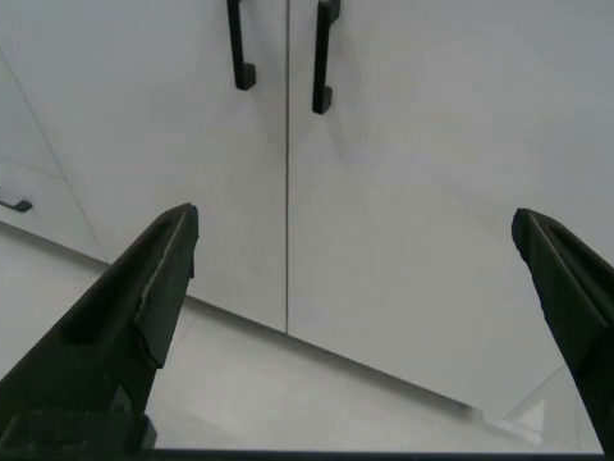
At what distance from the camera does the spot at (544, 386) appear in inches? ~20.1 inches
From where this photo was taken, how far away is the spot at (392, 339) in inches? ~23.1 inches
What's the front-to-back distance from the spot at (64, 430) to the spot at (95, 80), relative to the camera in inches? ~16.4 inches
